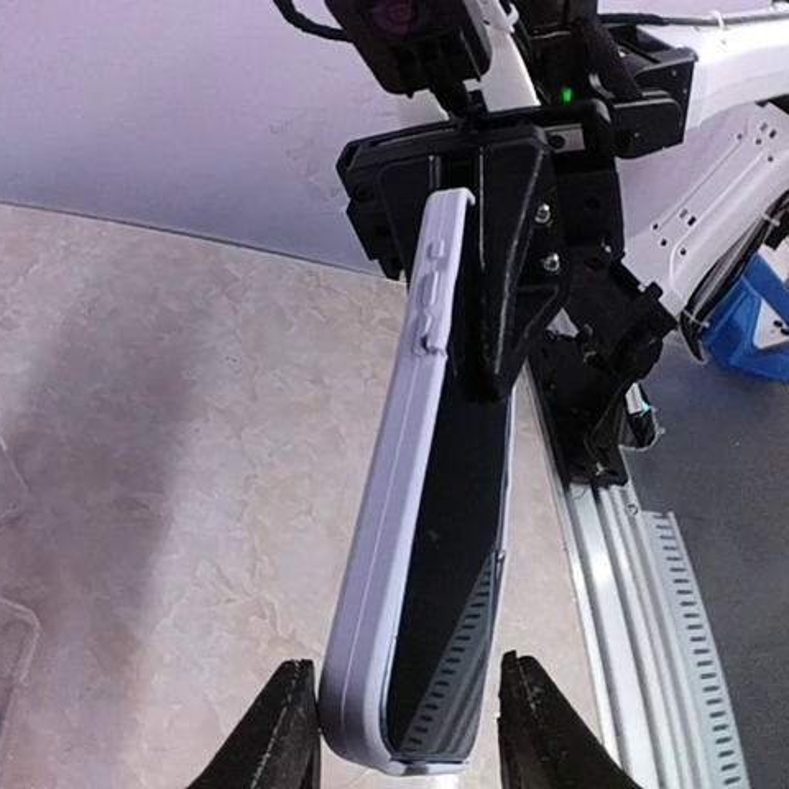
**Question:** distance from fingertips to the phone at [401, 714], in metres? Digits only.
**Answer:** 0.006

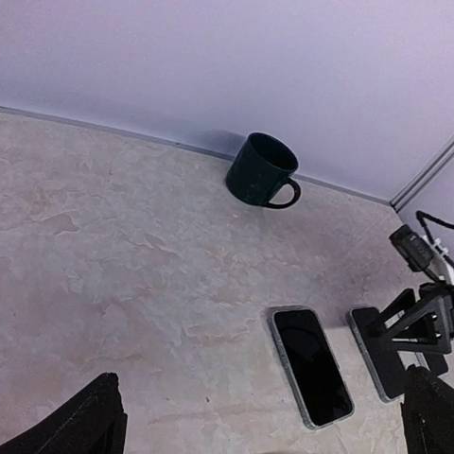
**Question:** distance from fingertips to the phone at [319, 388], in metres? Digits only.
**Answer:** 0.297

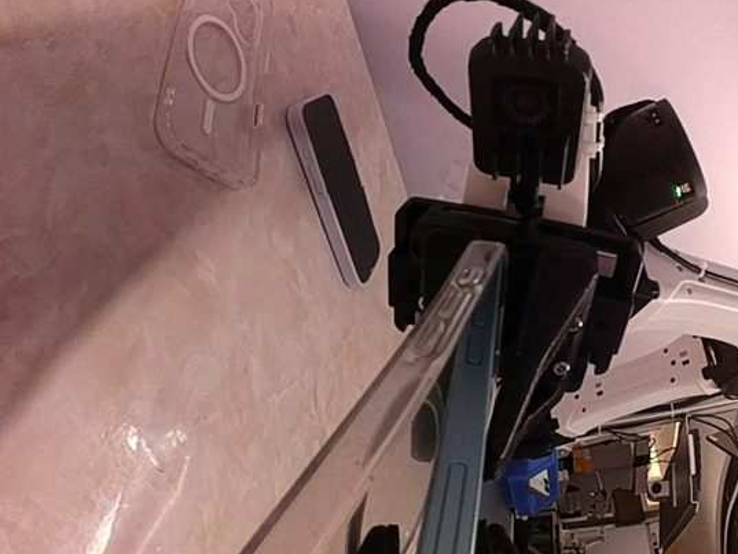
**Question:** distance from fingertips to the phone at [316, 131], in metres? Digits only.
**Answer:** 0.302

